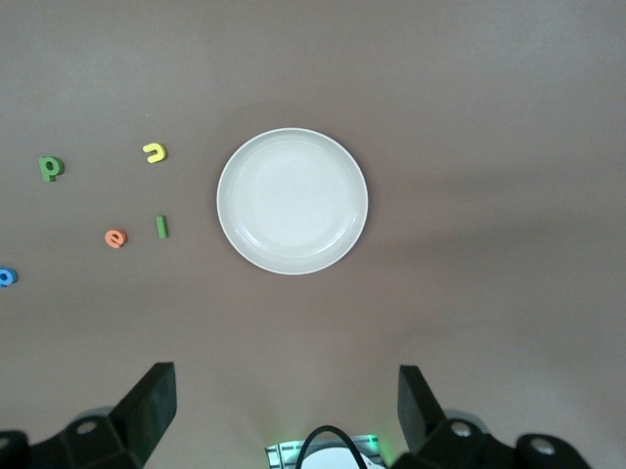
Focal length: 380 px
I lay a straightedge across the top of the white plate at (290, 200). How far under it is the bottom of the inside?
Approx. 1.7 cm.
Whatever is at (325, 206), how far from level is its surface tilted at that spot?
Approx. 2°.
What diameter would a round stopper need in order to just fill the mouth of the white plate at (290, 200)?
Approx. 18.6 cm.
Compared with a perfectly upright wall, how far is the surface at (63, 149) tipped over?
Approx. 90°.
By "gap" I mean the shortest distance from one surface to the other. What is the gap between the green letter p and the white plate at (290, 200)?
Approx. 20.8 cm.
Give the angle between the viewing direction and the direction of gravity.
Approx. 18°.
